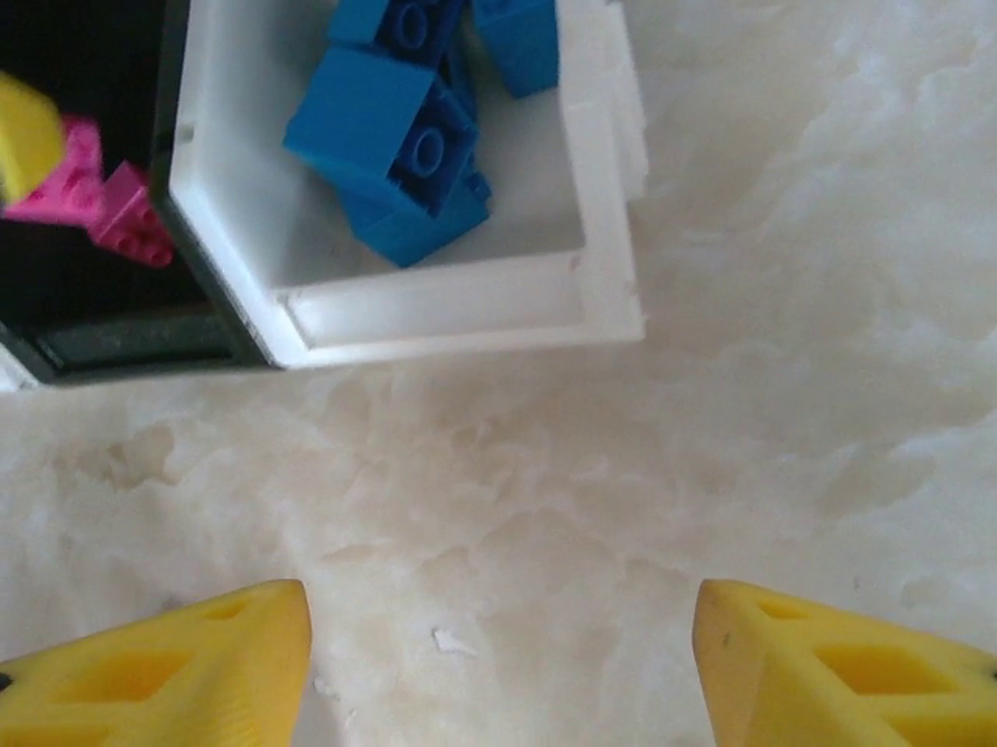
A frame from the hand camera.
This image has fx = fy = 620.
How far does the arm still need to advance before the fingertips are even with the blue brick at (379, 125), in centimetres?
10.6 cm
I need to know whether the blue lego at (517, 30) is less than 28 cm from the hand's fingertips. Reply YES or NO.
YES
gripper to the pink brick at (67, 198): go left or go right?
Left
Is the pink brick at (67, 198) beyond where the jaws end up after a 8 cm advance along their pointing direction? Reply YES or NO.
YES
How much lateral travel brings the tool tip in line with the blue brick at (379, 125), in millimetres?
32 mm to the left
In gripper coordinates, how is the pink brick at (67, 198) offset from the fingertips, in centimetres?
13.5 cm to the left, 4.1 cm up and 12.7 cm forward
